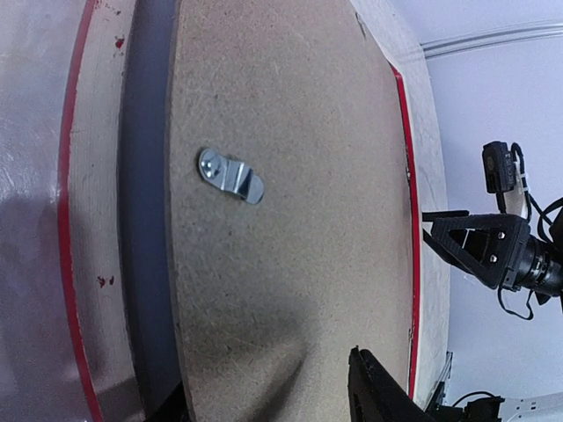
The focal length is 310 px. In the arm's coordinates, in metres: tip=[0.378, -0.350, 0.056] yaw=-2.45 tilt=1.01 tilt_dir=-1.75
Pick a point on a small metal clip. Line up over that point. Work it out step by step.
Small metal clip: at (231, 176)
Spot straight below the gripper: (271, 361)
Error right in the image ≈ -0.019 m
Error up in the image ≈ 0.061 m
Image right, in the arm's axes = (cos(yaw), sin(yaw)) = (cos(-2.45), sin(-2.45)) = (-0.770, -0.638)
Image up, in the arm's axes = (-sin(yaw), cos(yaw)) = (0.638, -0.770)
Move = error right × image right + error up × image up = -0.019 × (-0.770, -0.638) + 0.061 × (0.638, -0.770) = (0.054, -0.035) m
Goal = tip + move = (0.378, -0.350) + (0.054, -0.035) = (0.432, -0.385) m
Length of the move = √(0.054² + (-0.035)²) = 0.064 m
Lined up before moving (within 0.02 m)? 0.064 ≥ 0.02, so no
